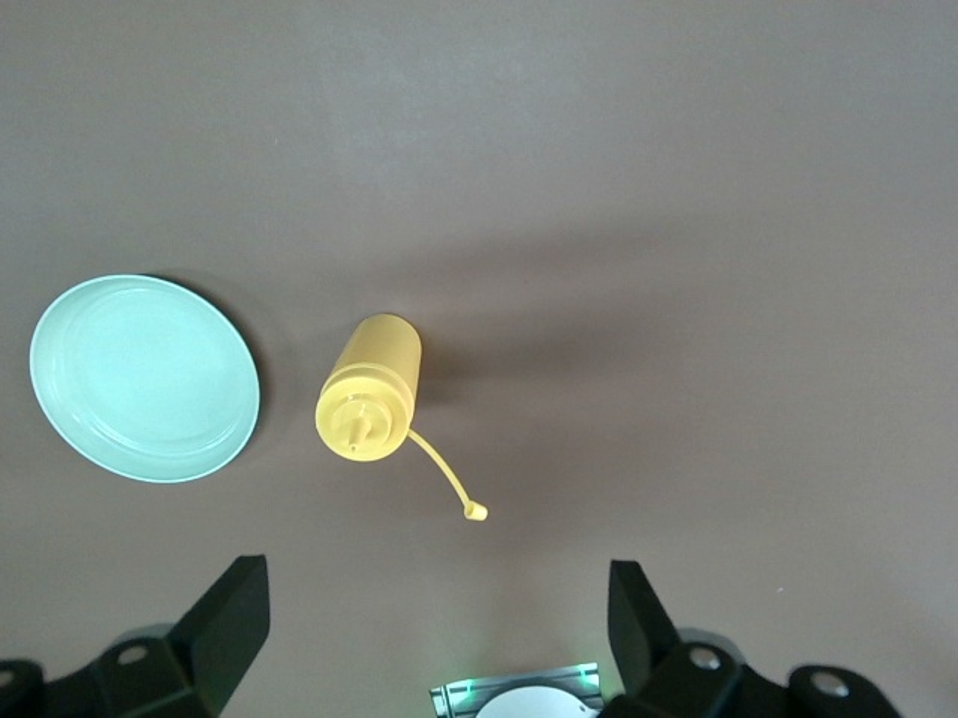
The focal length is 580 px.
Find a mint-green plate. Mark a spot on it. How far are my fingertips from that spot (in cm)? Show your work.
Where the fingertips would meet: pixel (444, 572), depth ≈ 16.4 cm
Mint-green plate: pixel (141, 373), depth ≈ 52.8 cm
Ahead = object depth - fingertip depth = 52.8 - 16.4 = 36.4 cm
Right of the fingertips ≈ -30.3 cm
Down from the fingertips ≈ -4.9 cm
Straight-line distance = sqrt(ahead^2 + right^2 + down^2) = sqrt(36.4^2 + (-30.3)^2 + (-4.9)^2) = 47.6 cm
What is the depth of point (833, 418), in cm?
56.9
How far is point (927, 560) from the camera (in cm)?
63.1
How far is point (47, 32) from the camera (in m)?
0.442
